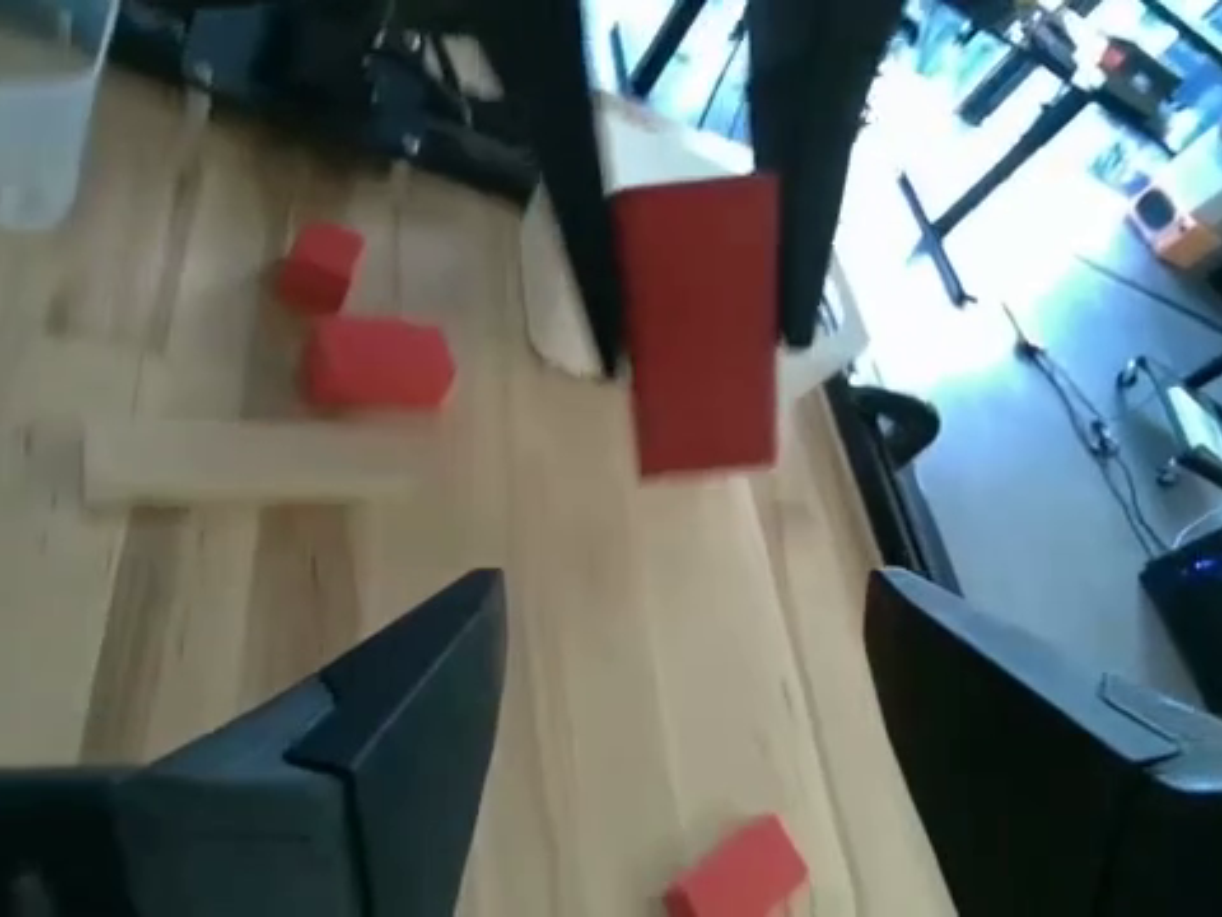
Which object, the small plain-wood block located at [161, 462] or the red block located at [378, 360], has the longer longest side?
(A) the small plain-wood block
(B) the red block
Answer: A
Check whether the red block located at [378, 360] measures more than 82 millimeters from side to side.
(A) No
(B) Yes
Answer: A
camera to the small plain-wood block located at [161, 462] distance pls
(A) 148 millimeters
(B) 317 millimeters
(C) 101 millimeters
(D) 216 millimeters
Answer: B
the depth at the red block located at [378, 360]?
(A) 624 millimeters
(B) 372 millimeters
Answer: B
